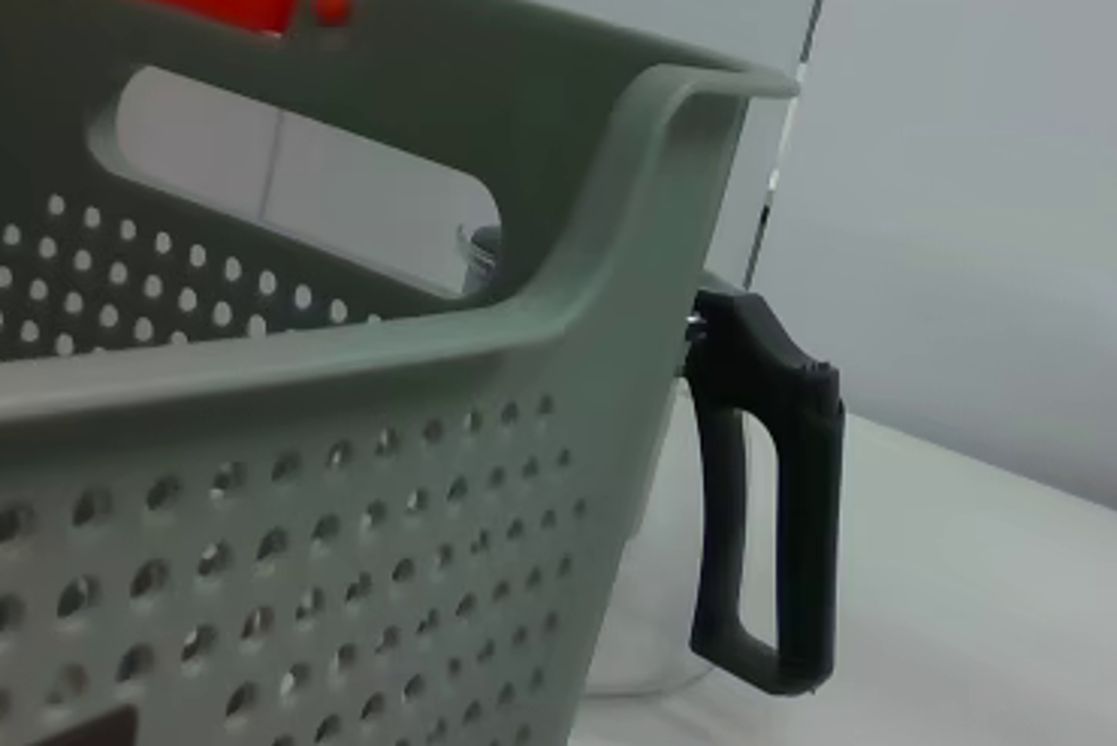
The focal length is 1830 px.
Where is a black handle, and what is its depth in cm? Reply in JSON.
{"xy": [747, 366], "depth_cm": 49.1}
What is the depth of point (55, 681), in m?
0.197
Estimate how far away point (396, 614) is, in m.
0.254
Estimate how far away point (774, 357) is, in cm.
48.9
